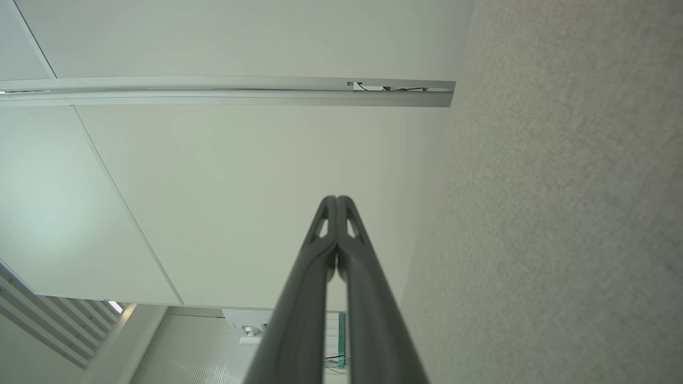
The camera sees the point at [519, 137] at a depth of 0.200 m.
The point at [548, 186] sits 0.170 m from the camera.
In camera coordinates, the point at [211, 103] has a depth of 0.675 m.
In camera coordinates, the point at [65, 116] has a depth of 0.694 m.
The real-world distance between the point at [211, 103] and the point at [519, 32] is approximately 0.678 m.
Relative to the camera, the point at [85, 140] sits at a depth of 0.737 m.
